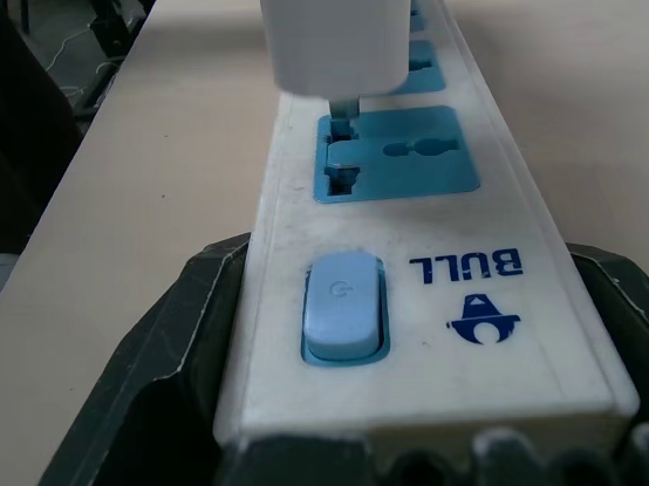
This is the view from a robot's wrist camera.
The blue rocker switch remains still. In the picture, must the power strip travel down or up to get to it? Down.
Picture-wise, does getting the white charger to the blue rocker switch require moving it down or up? Down.
